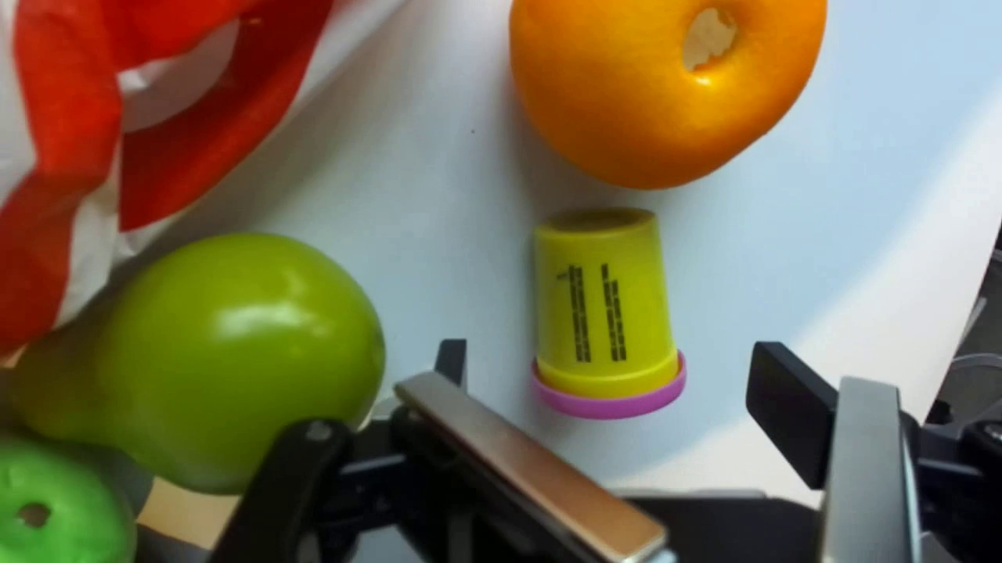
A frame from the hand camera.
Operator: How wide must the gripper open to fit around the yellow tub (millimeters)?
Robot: 42 mm.
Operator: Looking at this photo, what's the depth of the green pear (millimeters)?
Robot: 132 mm.
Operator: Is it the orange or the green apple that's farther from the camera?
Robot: The green apple.
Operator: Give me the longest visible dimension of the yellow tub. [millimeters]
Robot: 60 mm.
